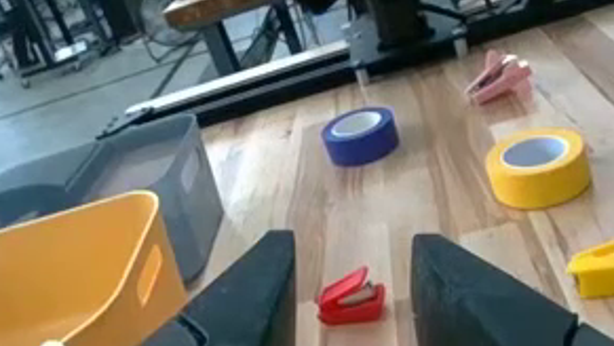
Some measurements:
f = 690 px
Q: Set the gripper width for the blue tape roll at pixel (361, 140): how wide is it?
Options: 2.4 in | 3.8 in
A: 2.4 in
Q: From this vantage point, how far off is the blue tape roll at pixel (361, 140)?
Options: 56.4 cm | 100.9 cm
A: 56.4 cm
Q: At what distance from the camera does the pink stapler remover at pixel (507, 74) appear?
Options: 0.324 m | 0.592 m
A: 0.592 m
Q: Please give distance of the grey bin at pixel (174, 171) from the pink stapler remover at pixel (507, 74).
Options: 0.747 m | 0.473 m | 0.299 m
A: 0.299 m
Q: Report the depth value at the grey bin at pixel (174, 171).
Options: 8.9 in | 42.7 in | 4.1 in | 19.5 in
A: 19.5 in
